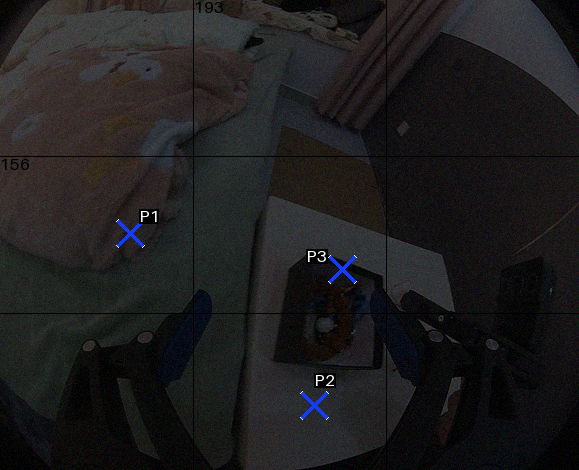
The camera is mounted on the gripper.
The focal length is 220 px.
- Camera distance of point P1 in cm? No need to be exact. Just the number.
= 18
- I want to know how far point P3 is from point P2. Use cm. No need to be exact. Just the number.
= 17
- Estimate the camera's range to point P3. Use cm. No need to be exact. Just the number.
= 25
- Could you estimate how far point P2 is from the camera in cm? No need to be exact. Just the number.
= 19
